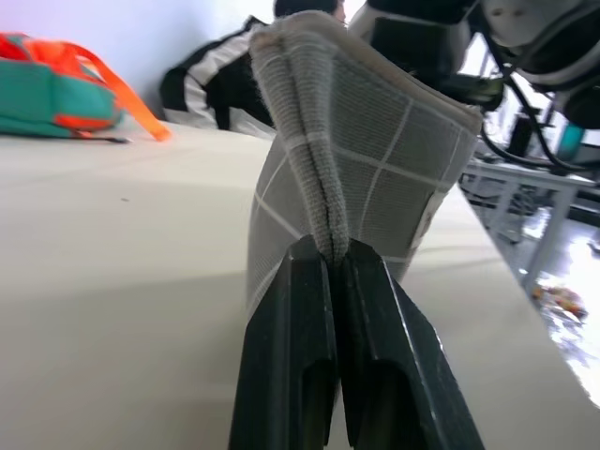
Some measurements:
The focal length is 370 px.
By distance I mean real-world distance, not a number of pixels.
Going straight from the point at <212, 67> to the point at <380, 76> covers 98.2 cm.
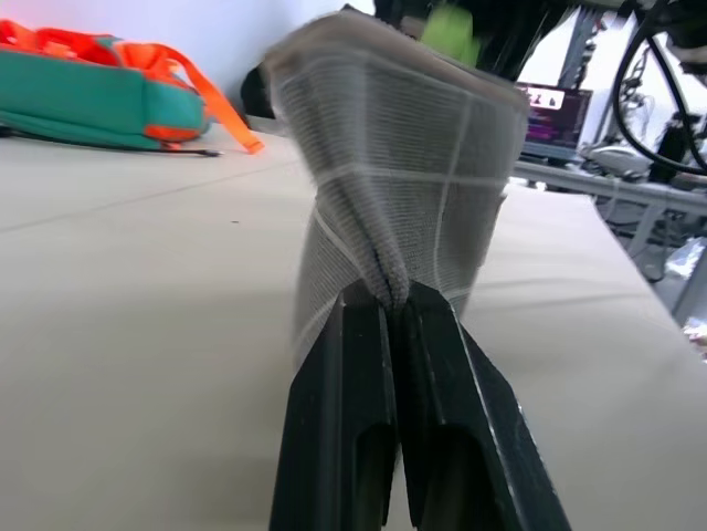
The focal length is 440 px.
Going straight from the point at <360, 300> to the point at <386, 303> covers 0.6 cm.
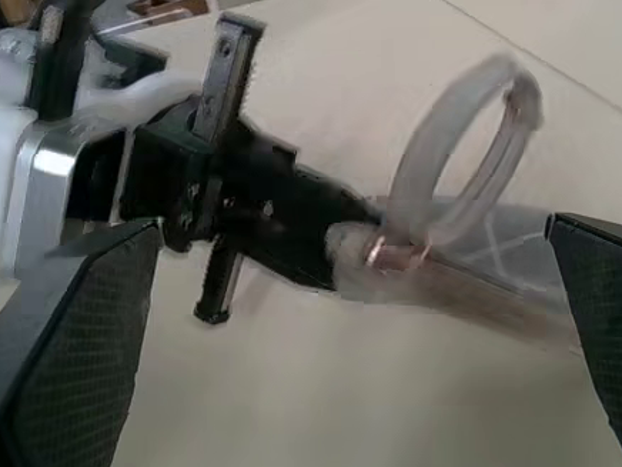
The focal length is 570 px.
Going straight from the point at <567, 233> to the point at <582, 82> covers 35.6 cm.
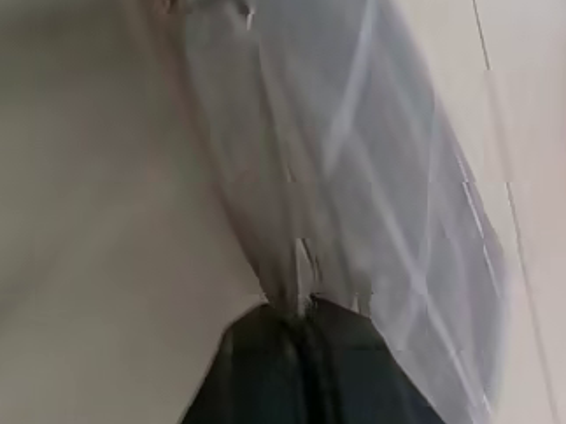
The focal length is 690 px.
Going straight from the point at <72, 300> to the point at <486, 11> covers 35.5 cm.
